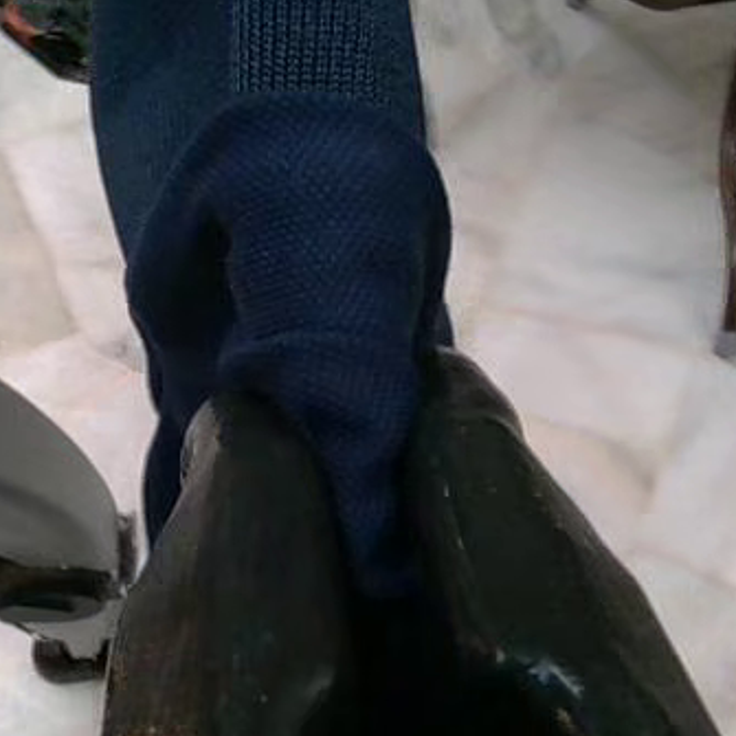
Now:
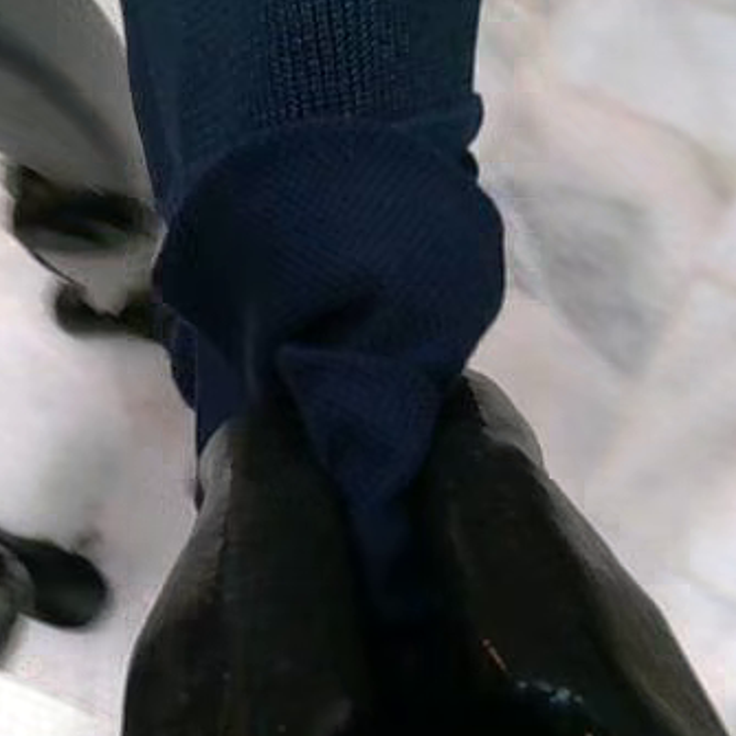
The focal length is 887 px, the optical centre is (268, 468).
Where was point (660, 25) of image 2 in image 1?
[555, 348]
